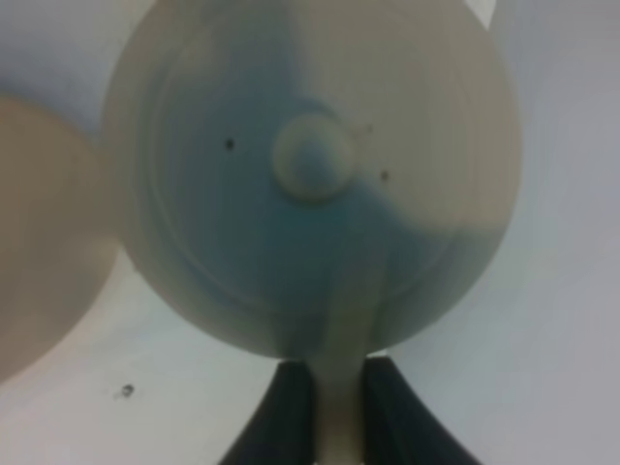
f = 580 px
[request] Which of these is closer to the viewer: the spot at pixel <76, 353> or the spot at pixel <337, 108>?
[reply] spot at pixel <337, 108>
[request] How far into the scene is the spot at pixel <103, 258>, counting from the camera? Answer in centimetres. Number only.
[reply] 21.2
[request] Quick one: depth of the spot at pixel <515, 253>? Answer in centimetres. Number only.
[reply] 36.0
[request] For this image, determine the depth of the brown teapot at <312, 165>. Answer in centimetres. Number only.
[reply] 17.4
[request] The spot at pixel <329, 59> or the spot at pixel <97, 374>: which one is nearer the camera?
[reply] spot at pixel <329, 59>
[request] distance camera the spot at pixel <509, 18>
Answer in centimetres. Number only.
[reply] 32.8
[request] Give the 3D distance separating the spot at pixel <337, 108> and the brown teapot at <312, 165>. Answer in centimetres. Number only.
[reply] 1.8
